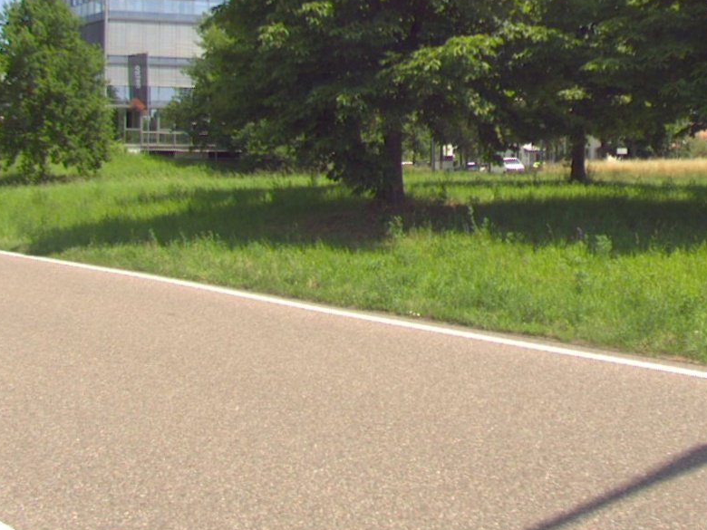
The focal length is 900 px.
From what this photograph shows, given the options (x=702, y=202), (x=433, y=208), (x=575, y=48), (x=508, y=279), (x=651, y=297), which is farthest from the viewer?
(x=702, y=202)

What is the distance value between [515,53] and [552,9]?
95 centimetres

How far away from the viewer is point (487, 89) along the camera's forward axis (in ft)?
52.7

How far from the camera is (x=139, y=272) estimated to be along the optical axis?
12.8 m

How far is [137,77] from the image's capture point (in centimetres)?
6662

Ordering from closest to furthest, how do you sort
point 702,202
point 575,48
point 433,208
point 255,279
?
point 255,279 < point 575,48 < point 433,208 < point 702,202

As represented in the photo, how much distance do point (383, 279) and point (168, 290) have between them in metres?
2.60

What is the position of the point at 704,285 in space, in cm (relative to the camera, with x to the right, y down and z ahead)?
(350, 21, 884)

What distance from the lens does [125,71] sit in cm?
7004

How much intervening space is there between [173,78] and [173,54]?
5.83 ft

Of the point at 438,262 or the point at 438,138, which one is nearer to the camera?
the point at 438,262

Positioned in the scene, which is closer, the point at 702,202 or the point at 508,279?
the point at 508,279

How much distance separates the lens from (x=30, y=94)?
46.3 m

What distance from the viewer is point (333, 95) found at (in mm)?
13975

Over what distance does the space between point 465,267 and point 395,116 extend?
161 inches

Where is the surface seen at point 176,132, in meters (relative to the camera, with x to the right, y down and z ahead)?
(-11.96, -8.77, 62.18)

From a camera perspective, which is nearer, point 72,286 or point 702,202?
point 72,286

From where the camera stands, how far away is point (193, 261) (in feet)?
42.7

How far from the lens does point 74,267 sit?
13505 millimetres

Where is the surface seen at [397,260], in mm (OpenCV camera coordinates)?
(603, -67, 12234)

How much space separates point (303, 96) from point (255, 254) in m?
2.86

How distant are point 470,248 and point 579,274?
3.34 metres

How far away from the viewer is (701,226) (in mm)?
14013
